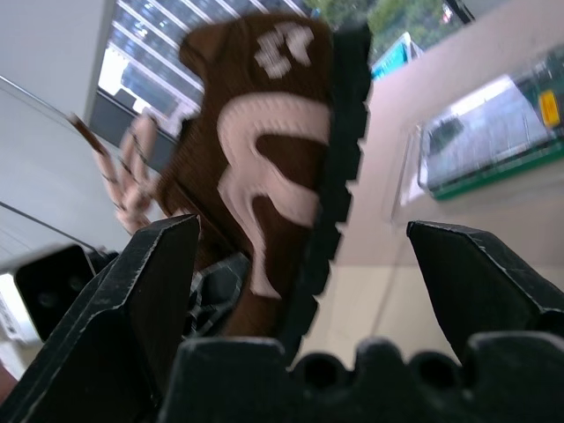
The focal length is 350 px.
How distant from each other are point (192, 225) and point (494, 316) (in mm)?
74

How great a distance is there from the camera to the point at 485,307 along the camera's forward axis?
0.229 ft

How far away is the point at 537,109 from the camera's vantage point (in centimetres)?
29.9

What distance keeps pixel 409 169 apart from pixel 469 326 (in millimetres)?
372

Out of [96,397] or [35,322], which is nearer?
[96,397]

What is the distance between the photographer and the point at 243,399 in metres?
0.043

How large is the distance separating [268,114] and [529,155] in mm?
264

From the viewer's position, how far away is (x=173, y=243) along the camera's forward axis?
8.0cm

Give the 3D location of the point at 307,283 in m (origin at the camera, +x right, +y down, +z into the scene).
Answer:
(0.010, 0.025, 0.123)

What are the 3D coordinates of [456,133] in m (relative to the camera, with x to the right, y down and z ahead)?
(0.191, -0.084, 0.371)

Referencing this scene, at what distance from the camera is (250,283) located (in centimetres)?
12.8

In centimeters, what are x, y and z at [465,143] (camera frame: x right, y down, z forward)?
(19.0, -6.9, 35.1)

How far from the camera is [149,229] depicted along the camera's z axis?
0.077m

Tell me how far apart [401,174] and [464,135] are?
0.087 m

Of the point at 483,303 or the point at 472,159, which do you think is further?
the point at 472,159

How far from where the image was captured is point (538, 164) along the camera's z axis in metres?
0.280

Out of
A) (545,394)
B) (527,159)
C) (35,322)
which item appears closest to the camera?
(545,394)

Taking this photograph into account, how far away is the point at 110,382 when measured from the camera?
0.060 metres

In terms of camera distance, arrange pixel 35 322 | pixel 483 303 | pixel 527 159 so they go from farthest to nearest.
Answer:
1. pixel 527 159
2. pixel 35 322
3. pixel 483 303

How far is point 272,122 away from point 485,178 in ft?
0.884

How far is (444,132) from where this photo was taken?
0.391 meters

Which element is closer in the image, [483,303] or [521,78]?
[483,303]
